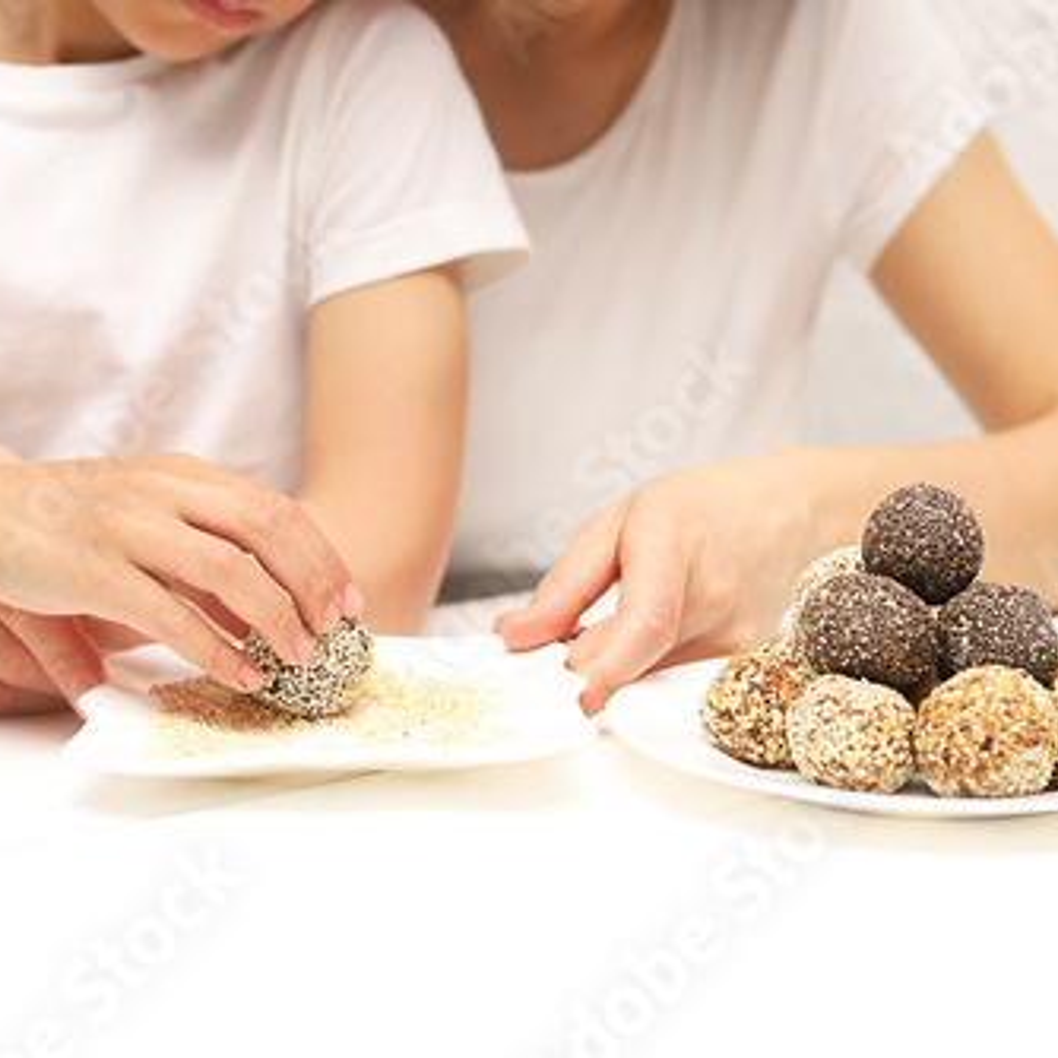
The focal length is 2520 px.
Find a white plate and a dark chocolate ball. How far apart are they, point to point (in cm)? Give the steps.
White plate: at (688, 749), depth ≈ 82.6 cm
Dark chocolate ball: at (869, 631), depth ≈ 80.3 cm
Difference across the image ≈ 6.9 cm
Depth difference = 82.6 − 80.3 = 2.3 cm
Straight-line distance = √(difference across the image² + depth difference²) = √(6.9² + 2.3²) = 7.3 cm
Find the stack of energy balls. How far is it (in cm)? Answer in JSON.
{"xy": [926, 673], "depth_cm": 81.7}
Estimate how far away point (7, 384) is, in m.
1.152
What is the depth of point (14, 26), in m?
1.176
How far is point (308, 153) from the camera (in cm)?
116.1
